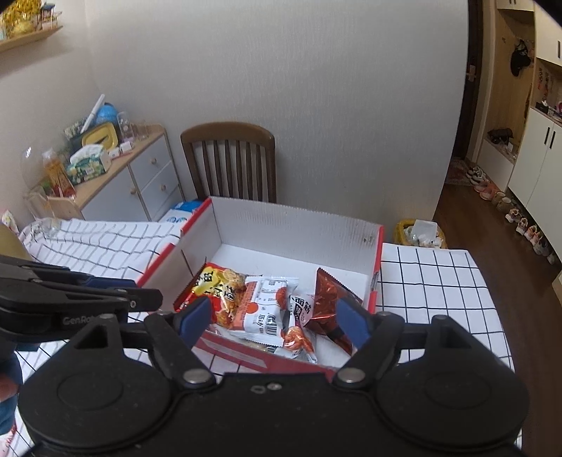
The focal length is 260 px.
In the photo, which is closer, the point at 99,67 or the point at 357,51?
the point at 357,51

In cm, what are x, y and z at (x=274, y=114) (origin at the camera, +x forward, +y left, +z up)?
(96.7, 0.6, 50.4)

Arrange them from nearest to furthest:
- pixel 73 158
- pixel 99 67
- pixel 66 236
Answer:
pixel 66 236 < pixel 73 158 < pixel 99 67

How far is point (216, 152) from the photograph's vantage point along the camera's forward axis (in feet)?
3.61

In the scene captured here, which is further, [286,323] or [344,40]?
[344,40]

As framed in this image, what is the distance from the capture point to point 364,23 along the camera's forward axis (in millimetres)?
656

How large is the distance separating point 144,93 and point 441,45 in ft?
4.12

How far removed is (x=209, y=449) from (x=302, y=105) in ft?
3.48

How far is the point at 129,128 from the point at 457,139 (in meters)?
3.00

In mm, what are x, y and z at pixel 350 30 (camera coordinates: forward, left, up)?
(687, -267, 750)

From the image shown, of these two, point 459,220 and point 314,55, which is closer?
point 314,55

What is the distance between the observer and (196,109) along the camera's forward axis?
3.222 ft

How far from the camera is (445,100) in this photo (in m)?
0.78

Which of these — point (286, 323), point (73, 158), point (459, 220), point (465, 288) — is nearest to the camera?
point (286, 323)

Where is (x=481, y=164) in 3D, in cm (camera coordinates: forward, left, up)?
(205.5, -218.9, 79.6)

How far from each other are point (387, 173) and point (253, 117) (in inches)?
24.71

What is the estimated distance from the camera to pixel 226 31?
0.74 m

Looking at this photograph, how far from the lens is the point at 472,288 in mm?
368

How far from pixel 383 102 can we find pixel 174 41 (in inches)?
34.25

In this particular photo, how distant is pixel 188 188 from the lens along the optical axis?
1260 mm

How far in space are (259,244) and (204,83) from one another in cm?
82.1

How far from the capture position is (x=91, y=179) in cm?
75.3

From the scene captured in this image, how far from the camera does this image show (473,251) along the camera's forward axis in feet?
4.69
